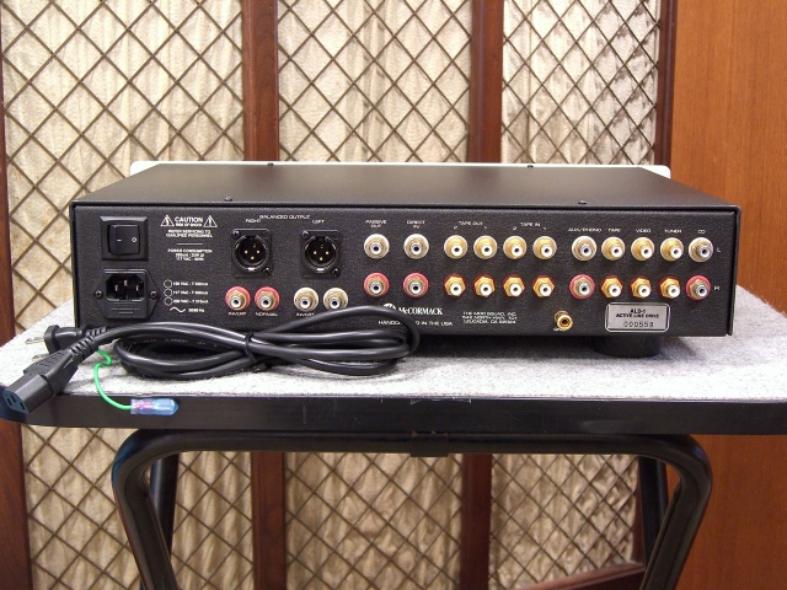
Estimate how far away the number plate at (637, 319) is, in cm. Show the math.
Edges: (605, 317), (669, 317)
True size ≈ 4.2 cm
Apparent size = 669 - 605 = 64 px
Focal length ≈ 1050 px
Depth = focal length * true size / apparent size = 1050 * 4.2 / 64 = 68.9 cm
